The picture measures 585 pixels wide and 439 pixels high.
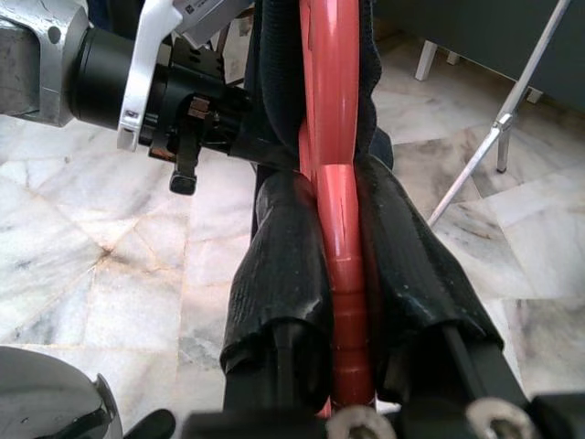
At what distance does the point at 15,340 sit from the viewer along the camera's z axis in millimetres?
850

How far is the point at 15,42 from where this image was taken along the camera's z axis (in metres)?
0.150

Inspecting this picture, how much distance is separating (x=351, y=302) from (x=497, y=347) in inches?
1.13

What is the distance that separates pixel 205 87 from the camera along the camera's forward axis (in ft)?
0.576

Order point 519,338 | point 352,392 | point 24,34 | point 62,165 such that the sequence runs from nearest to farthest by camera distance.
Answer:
point 352,392 → point 24,34 → point 519,338 → point 62,165

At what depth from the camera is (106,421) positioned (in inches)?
16.06

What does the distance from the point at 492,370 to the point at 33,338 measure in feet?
3.442

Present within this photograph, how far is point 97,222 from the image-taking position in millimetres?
1073

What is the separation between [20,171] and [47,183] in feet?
0.407

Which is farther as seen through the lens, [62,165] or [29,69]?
[62,165]

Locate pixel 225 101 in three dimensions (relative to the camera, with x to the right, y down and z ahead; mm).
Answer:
(-33, -56, 182)

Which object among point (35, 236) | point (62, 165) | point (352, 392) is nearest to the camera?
point (352, 392)

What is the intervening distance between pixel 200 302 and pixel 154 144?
2.589ft

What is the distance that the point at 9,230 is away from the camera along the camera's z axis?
104.8 centimetres

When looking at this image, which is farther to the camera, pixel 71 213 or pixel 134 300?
pixel 71 213

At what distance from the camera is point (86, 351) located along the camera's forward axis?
0.837m

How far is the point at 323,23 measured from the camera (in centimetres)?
6.7

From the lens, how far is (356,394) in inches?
2.50

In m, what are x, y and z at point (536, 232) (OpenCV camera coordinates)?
(0.734, 0.052, 1.084)

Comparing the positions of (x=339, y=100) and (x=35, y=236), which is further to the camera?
(x=35, y=236)

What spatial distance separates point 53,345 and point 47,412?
0.622 metres

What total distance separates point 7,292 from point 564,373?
4.454 feet

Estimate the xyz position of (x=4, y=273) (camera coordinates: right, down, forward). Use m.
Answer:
(-0.754, 0.154, 0.962)
